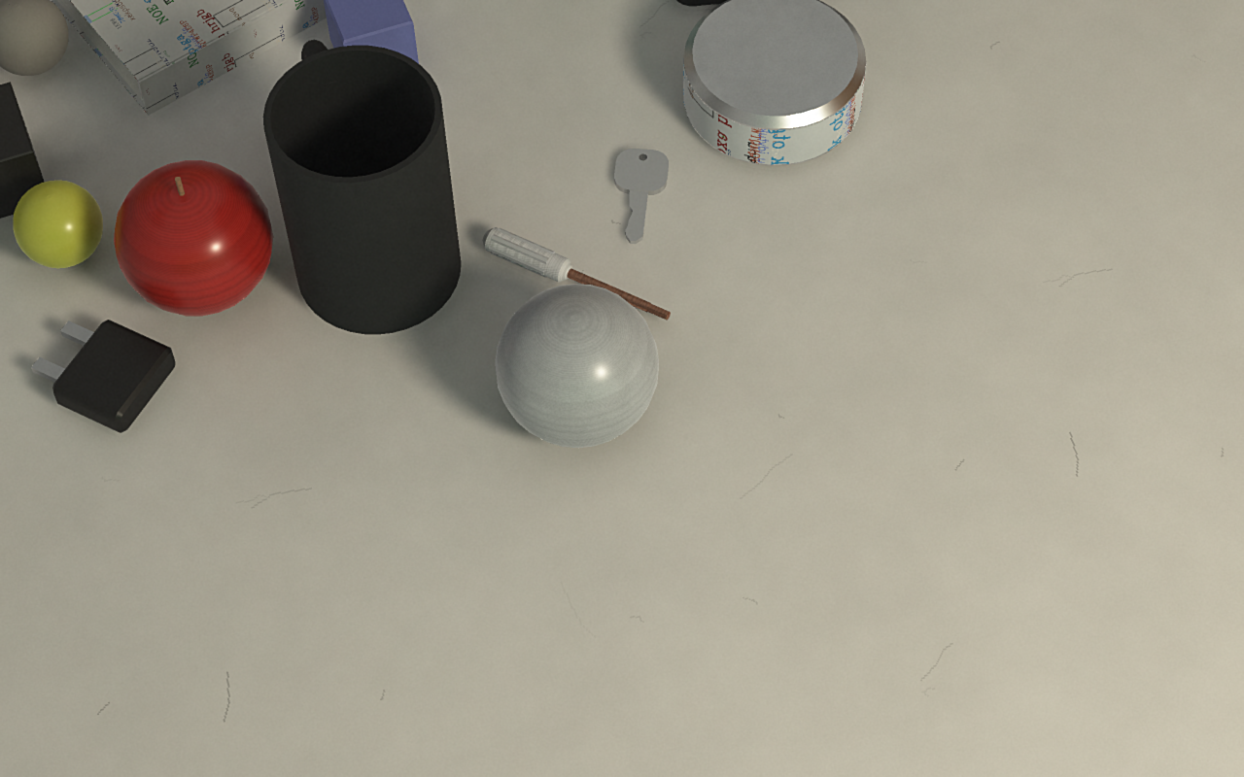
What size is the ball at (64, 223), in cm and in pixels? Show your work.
True span ~ 3.9 cm
Opposite edges: (13, 223), (102, 223)
Span in pixels = 102 - 13 = 89 px
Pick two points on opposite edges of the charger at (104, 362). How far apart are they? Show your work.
True span ~ 4.5 cm
Opposite edges: (80, 414), (122, 325)
Span in pixels = sqrt((122 - 80)**2 + (414 - 325)**2) = 98 px
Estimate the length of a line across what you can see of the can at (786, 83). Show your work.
True span ~ 8.3 cm
Opposite edges: (683, 83), (863, 83)
Span in pixels = 863 - 683 = 180 px
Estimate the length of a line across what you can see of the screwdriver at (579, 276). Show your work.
True span ~ 9.4 cm
Opposite edges: (484, 235), (669, 316)
Span in pixels = sqrt((669 - 484)**2 + (316 - 235)**2) = 202 px
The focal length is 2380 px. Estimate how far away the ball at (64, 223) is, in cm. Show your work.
Distance = focal length * true span / span in pixels = 2380 * 3.9 / 89 = 104.3 cm
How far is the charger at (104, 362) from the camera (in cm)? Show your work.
Distance = focal length * true span / span in pixels = 2380 * 4.5 / 98 = 109.3 cm
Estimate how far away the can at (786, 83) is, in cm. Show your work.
Distance = focal length * true span / span in pixels = 2380 * 8.3 / 180 = 109.7 cm
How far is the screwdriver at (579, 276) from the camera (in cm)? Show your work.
Distance = focal length * true span / span in pixels = 2380 * 9.4 / 202 = 110.8 cm
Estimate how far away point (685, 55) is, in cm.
111.0
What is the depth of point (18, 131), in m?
1.08
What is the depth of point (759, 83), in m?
1.10
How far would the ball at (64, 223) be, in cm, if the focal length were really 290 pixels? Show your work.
Distance = focal length * true span / span in pixels = 290 * 3.9 / 89 = 12.7 cm
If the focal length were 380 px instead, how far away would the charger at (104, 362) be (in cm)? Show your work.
Distance = focal length * true span / span in pixels = 380 * 4.5 / 98 = 17.4 cm
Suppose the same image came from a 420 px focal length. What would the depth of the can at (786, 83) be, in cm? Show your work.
Distance = focal length * true span / span in pixels = 420 * 8.3 / 180 = 19.4 cm
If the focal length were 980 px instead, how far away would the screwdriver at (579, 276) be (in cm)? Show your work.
Distance = focal length * true span / span in pixels = 980 * 9.4 / 202 = 45.6 cm
